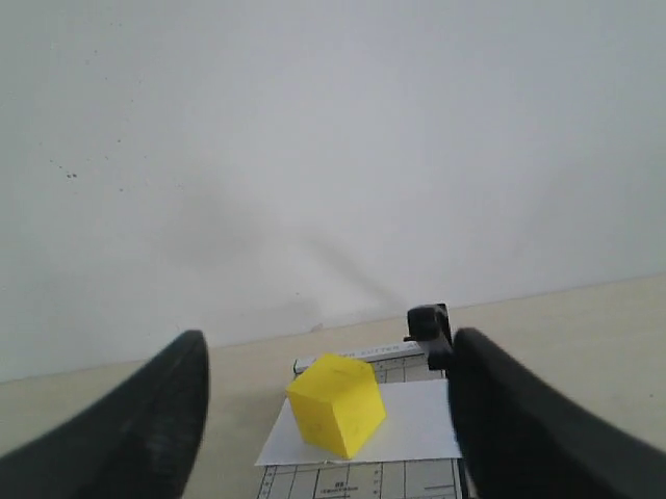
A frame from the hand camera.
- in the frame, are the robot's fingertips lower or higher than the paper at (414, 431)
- higher
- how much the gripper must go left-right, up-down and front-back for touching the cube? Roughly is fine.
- right by 1 centimetre; down by 23 centimetres; forward by 27 centimetres
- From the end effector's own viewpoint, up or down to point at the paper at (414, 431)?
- down
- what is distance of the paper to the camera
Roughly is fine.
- 48 centimetres
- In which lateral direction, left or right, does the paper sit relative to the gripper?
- right
